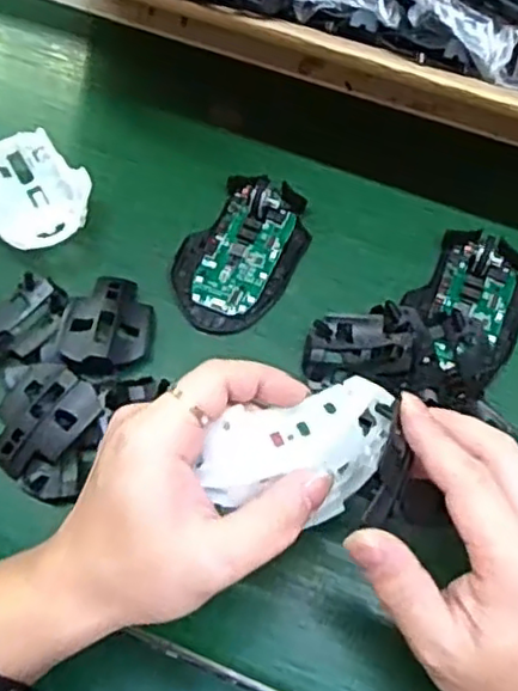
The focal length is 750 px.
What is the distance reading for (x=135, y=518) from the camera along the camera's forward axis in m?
0.307

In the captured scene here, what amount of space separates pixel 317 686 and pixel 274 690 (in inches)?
0.88

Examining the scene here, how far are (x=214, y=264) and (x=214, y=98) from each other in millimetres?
239

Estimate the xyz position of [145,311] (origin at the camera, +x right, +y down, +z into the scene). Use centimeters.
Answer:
(-7.1, -2.3, 47.0)

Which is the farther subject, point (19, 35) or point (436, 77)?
point (19, 35)

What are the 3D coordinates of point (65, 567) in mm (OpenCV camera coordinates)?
(-79, 90, 322)

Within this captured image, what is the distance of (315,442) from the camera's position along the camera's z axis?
0.338 metres

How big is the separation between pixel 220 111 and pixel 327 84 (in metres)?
0.138

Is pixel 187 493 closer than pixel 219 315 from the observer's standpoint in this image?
Yes

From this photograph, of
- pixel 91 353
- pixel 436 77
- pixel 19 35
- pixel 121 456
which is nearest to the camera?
pixel 121 456

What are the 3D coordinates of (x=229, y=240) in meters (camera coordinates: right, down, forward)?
(-0.020, -0.071, 0.496)

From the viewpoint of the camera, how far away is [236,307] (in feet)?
1.572

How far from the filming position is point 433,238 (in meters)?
0.504

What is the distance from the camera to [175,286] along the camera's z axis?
49.3 centimetres

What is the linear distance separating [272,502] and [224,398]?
48 mm

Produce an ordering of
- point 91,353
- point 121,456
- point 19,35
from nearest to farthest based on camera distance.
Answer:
point 121,456
point 91,353
point 19,35

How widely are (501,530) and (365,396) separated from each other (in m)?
0.083

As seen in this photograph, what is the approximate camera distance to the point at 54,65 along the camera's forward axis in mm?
584

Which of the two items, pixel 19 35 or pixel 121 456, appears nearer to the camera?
pixel 121 456

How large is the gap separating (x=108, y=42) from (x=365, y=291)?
31.5 cm

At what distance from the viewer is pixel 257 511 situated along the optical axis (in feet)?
1.030

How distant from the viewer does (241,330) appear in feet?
1.575

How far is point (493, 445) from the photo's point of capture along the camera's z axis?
0.338m
